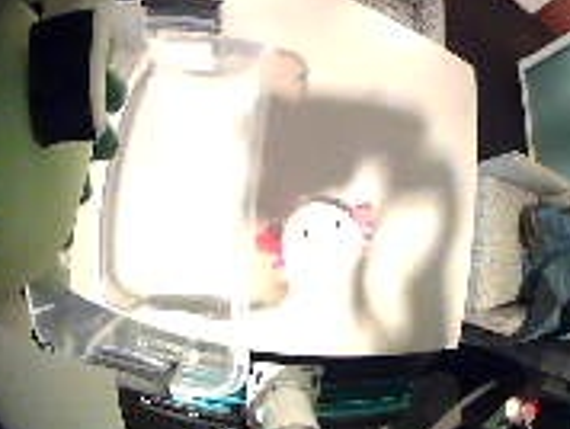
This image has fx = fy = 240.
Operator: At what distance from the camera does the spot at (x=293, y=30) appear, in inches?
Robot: 17.8
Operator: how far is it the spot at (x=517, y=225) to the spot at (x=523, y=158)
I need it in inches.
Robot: 14.3
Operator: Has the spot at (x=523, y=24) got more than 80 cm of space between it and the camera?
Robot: yes
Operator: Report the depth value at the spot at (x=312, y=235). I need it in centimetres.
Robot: 34.2
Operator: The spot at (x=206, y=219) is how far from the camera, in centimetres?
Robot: 39.2
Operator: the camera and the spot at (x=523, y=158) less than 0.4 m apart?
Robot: no
